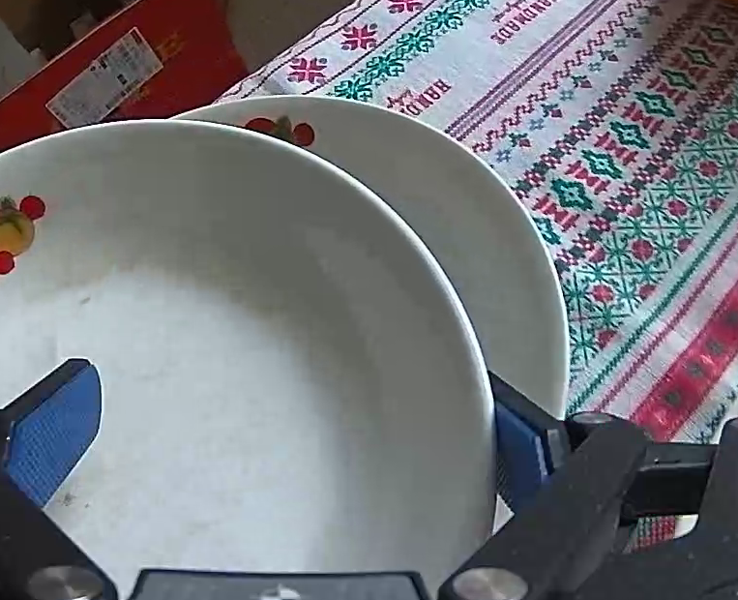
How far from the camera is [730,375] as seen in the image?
19.4cm

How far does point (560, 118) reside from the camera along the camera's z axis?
24.8 cm

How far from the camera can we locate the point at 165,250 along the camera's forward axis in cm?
17.0

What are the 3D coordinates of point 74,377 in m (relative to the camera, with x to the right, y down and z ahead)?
(-0.053, 0.015, 0.123)

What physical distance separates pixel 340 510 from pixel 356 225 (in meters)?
0.059

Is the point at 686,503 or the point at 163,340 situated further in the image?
the point at 163,340

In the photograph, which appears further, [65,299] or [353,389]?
[65,299]

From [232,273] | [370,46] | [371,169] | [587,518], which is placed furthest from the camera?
[370,46]

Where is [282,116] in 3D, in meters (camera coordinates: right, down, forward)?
(-0.028, -0.060, 0.231)

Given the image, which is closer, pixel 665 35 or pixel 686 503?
pixel 686 503

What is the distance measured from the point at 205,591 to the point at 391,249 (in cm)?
9.5

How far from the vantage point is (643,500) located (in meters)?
0.092

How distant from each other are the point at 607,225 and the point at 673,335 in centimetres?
4.3

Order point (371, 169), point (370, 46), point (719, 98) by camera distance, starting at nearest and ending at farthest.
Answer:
point (371, 169), point (719, 98), point (370, 46)

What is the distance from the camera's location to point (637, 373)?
0.654ft

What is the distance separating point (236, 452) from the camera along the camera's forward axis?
156 mm

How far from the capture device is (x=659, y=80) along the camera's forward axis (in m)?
0.248

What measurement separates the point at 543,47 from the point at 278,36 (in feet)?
3.228

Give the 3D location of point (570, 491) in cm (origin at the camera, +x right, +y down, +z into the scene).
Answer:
(2.4, 2.2, 8.0)

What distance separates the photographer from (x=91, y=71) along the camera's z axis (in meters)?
0.691

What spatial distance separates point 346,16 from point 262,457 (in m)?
0.210

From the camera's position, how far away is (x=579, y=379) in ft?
0.663

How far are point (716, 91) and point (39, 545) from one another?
26.4cm
